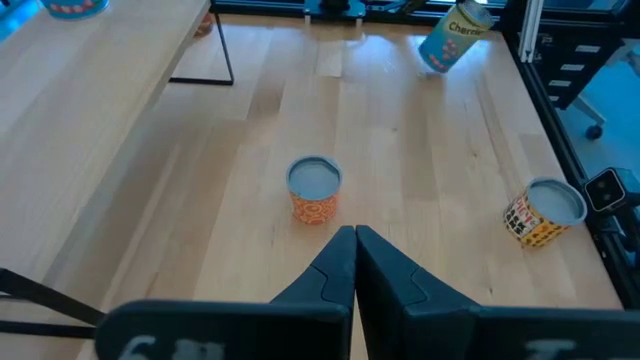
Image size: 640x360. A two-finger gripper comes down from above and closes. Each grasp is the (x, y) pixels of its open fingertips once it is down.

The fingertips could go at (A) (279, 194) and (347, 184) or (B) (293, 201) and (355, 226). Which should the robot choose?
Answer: A

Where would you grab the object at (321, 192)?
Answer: [[279, 191], [349, 192]]

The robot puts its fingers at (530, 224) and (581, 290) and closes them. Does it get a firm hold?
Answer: No

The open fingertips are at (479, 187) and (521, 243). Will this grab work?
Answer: No

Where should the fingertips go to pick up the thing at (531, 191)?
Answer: [[511, 189], [572, 240]]

